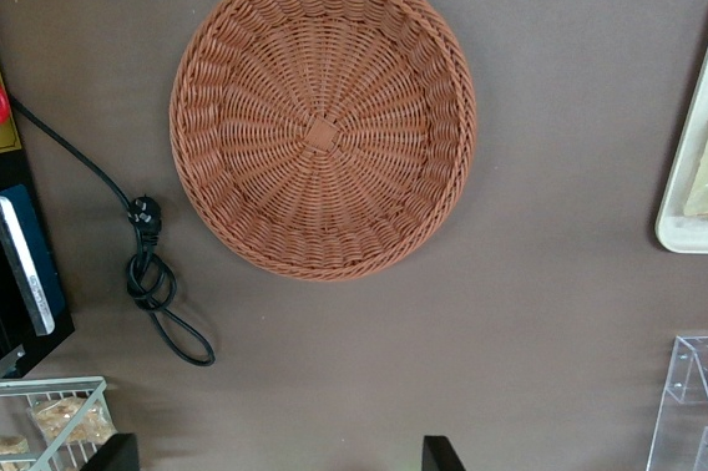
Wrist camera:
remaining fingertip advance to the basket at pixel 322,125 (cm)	36
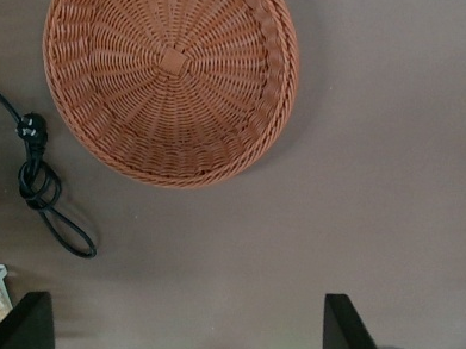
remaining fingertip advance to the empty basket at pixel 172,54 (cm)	40
